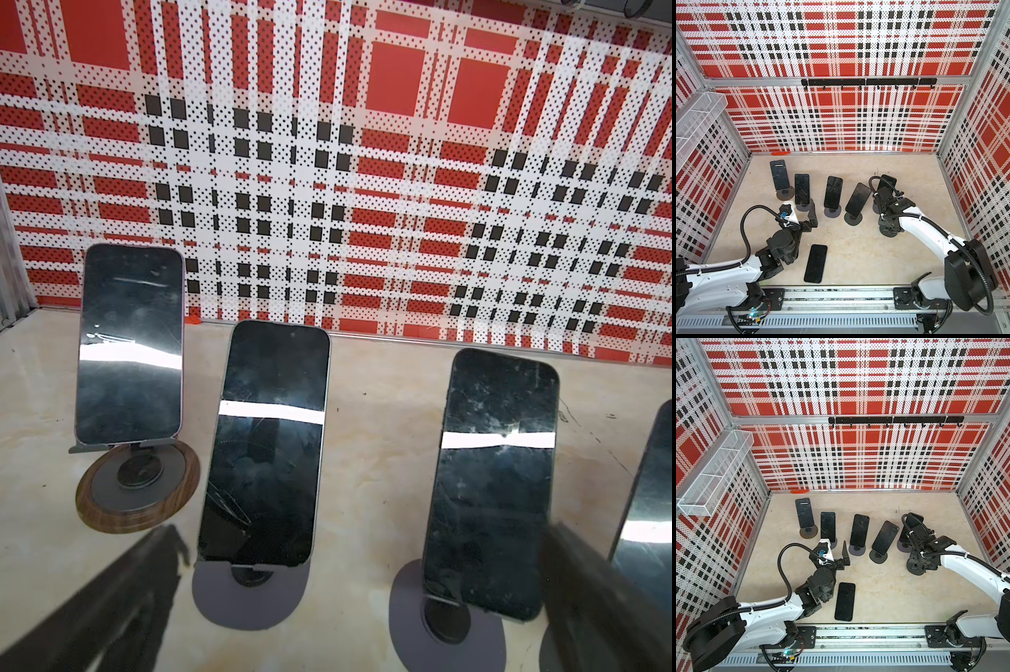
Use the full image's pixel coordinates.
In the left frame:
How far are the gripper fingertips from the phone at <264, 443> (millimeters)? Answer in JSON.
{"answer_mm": 165}
